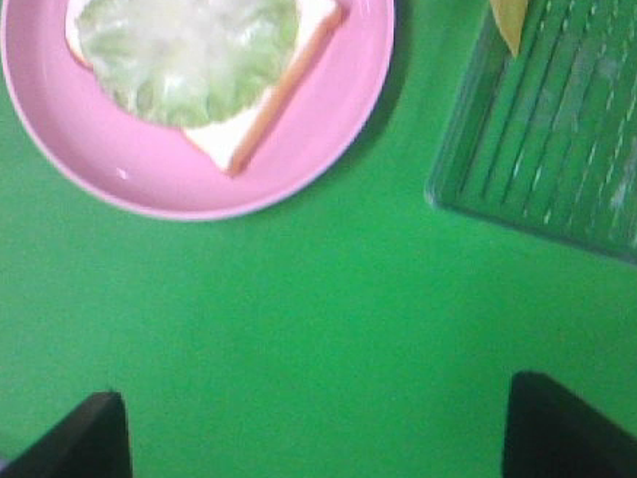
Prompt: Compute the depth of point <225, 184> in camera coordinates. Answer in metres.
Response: 0.39m

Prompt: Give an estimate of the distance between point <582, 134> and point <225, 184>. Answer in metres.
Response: 0.18m

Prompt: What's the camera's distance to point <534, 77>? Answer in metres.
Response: 0.38m

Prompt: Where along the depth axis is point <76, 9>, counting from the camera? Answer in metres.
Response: 0.39m

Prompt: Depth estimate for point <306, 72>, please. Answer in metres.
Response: 0.39m

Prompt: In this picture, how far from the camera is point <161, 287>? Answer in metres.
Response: 0.40m

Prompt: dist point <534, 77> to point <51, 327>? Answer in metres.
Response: 0.29m

